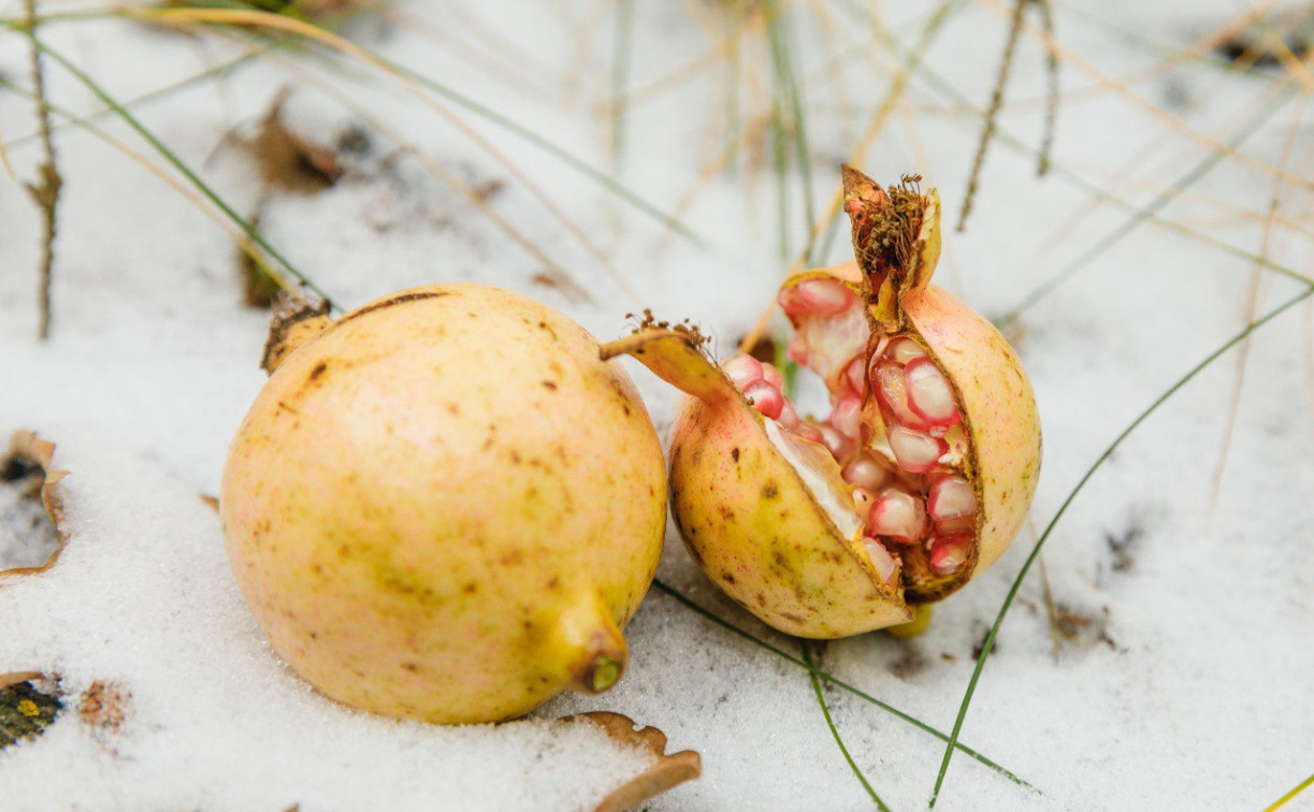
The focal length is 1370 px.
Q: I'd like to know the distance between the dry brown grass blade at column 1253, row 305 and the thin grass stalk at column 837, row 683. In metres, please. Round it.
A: 0.14 meters
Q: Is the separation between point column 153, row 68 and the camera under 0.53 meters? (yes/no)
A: Yes
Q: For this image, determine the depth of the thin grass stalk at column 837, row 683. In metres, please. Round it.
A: 0.24 meters
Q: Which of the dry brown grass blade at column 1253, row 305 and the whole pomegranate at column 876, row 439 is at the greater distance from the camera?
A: The dry brown grass blade
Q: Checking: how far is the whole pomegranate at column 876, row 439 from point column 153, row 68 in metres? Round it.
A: 0.21 meters
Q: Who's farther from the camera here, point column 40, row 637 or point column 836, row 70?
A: Point column 836, row 70
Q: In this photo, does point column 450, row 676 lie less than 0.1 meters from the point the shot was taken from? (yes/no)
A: No
